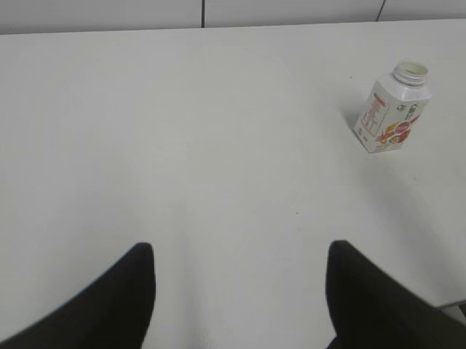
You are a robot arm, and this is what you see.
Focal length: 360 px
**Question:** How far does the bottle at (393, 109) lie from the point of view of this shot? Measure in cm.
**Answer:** About 41.4 cm from the camera.

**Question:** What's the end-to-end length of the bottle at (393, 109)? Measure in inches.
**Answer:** Looks like 4.6 in.

